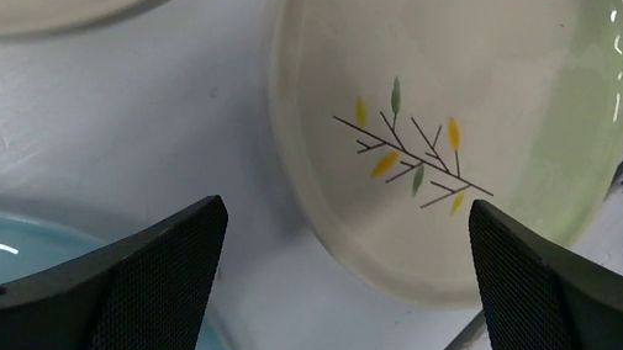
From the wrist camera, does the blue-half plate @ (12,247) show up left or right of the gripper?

Left.

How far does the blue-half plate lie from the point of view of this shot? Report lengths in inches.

5.5 inches.

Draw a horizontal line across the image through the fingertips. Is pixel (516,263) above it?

No.

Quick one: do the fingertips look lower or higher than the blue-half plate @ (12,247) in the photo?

Higher.

